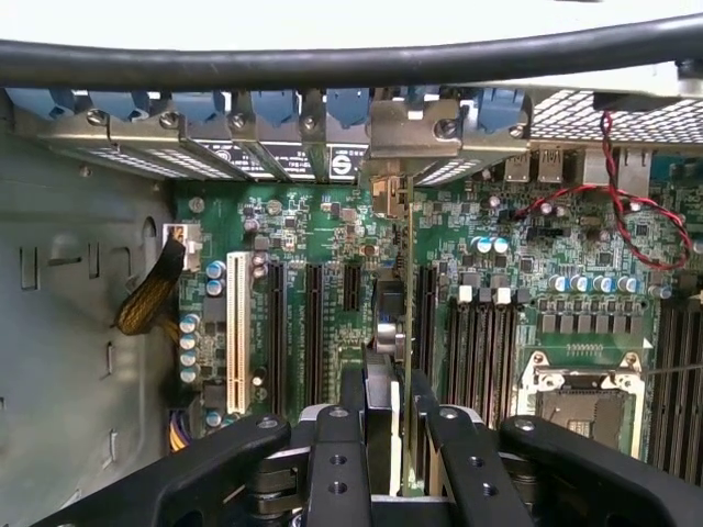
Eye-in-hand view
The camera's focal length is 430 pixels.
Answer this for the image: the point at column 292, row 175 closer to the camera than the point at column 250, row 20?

No

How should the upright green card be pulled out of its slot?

Release anything holding its bracket, then grip the card by its edges and pull it straight out without twisting.

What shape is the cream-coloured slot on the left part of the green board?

It is a long, narrow rectangle.

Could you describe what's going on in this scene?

A black gripper is reaching into an open computer case and is positioned around an upright card on a green circuit board. The board is covered with slots, capacitors and connectors, and a row of metal brackets with blue clips runs along the top. A thick black cable crosses above it all, and a twisted red and black wire hangs at the right.

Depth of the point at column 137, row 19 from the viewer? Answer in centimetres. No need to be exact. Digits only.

8

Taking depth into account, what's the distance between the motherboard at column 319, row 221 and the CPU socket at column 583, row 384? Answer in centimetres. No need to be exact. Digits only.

18

